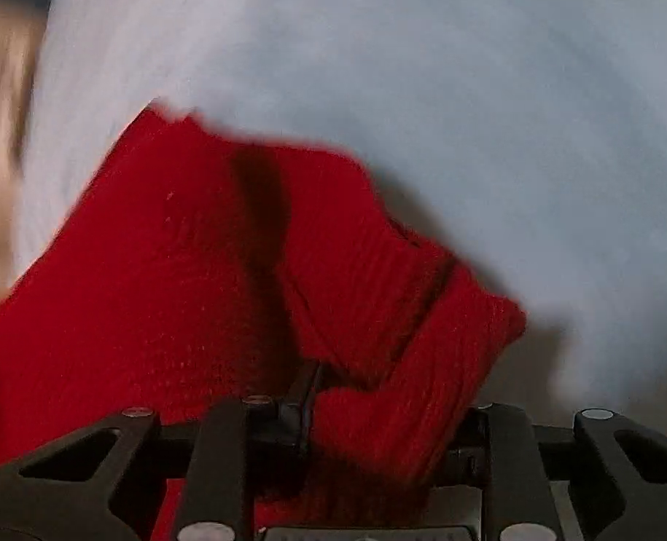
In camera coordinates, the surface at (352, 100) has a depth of 254 mm.
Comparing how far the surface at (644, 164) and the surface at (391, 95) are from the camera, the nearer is the surface at (644, 164).
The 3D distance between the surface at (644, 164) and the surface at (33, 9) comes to 1423 mm.
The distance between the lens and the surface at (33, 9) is 1106 mm.
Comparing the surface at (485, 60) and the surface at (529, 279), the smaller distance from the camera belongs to the surface at (529, 279).
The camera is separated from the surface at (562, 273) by 167 mm.
